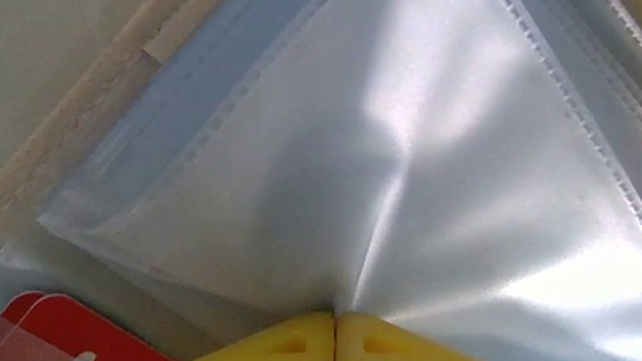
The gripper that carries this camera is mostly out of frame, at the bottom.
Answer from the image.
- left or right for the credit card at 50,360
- Left, judging by the image.
